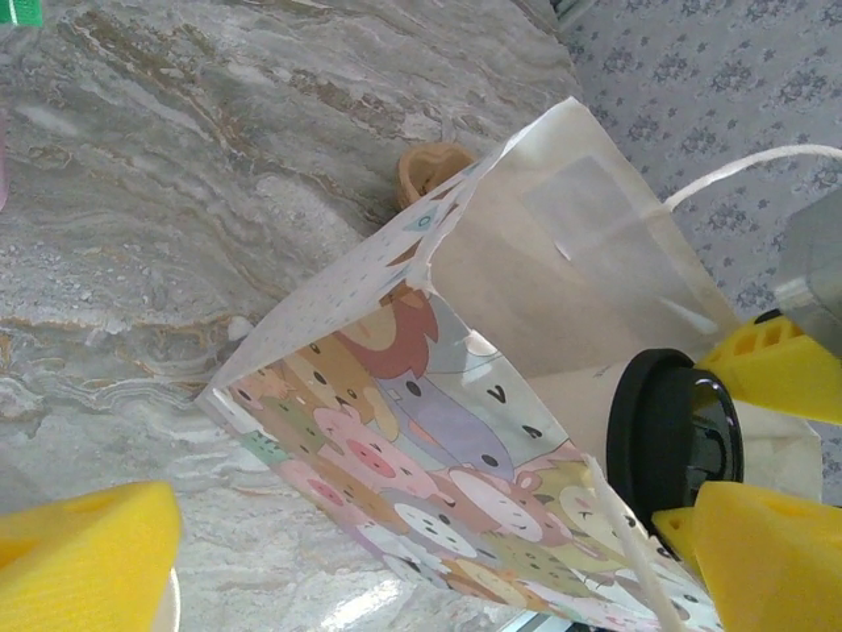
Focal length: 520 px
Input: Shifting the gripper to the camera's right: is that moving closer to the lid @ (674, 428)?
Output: Yes
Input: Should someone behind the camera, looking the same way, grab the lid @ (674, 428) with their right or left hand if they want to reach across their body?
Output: Left
